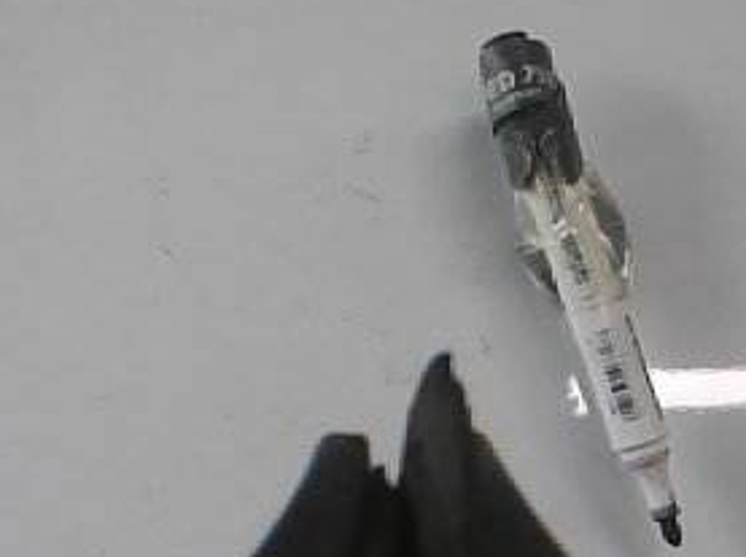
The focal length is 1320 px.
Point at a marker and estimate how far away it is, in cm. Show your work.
Location: (583, 273)
Edge pixels: (486, 40), (670, 453)
Size in pixels = √((670 - 486)² + (453 - 40)²) = 452 px
True size ≈ 11.6 cm
Depth = focal length × true size / size in pixels = 1320 × 11.6 / 452 = 33.9 cm
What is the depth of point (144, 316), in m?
0.364
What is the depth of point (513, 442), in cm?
35.2
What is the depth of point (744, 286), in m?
0.355
